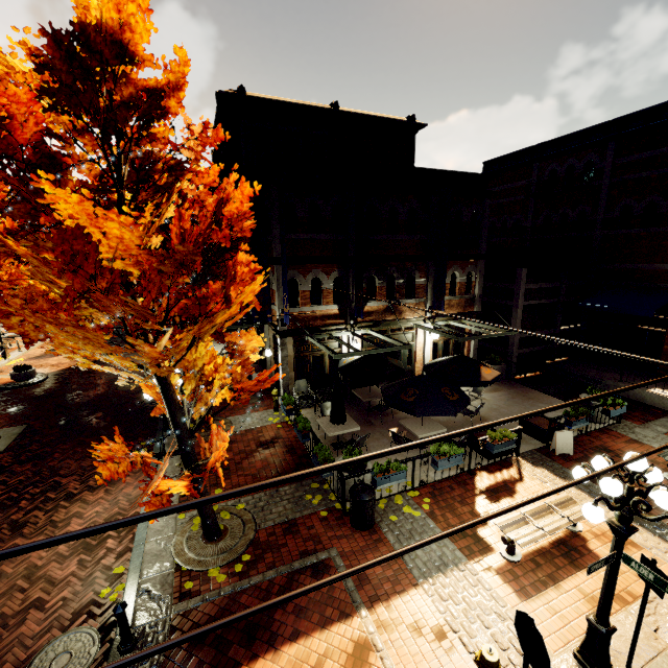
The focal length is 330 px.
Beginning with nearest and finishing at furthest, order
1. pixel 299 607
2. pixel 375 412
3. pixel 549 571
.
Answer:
pixel 299 607 → pixel 549 571 → pixel 375 412

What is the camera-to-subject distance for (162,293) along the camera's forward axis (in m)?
5.74

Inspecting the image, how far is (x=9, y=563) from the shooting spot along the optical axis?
24.1ft

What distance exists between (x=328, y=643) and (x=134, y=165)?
31.7ft

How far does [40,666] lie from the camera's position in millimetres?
5445

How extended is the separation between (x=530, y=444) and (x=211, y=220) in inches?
467

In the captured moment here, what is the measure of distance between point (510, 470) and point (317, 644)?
23.7ft

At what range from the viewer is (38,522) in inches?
333

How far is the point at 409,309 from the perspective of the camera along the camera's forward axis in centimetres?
1539

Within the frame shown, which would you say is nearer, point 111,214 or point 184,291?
point 111,214

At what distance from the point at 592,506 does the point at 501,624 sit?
321cm

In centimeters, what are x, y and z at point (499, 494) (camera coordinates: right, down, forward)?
(447, 433, 902)

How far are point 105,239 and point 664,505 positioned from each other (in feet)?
26.1

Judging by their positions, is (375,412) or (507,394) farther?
(507,394)

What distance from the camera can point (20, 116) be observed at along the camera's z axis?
3.64m

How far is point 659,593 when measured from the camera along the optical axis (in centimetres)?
468

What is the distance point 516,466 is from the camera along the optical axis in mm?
10219

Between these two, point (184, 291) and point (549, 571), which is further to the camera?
point (184, 291)

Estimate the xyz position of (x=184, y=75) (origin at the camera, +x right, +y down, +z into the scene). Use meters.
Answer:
(-2.71, -4.68, 6.05)

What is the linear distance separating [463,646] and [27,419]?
56.7 feet

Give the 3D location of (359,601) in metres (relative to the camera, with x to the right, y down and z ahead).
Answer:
(0.48, 5.02, 6.26)

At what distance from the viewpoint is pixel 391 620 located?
596 cm

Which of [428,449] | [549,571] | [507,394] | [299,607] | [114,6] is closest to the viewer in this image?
[114,6]
